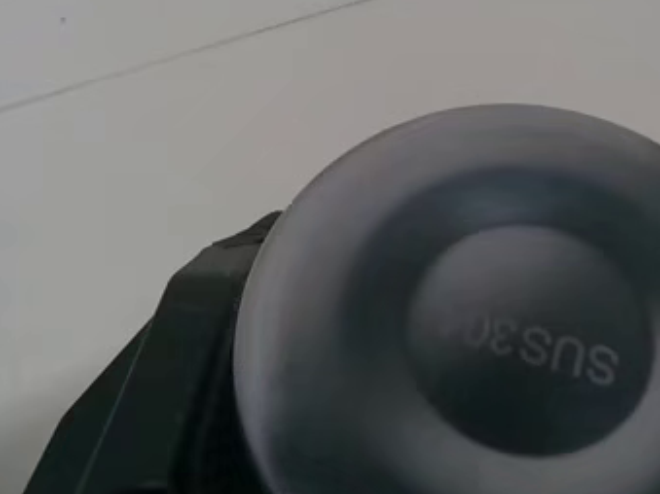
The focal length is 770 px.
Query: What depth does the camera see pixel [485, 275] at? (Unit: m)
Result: 0.06 m
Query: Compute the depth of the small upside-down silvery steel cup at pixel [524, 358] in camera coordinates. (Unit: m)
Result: 0.06 m
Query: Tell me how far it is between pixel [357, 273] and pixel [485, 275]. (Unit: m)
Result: 0.01 m
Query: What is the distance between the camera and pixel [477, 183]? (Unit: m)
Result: 0.07 m
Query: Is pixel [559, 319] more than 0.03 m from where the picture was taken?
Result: Yes
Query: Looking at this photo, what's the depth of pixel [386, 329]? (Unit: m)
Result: 0.06 m
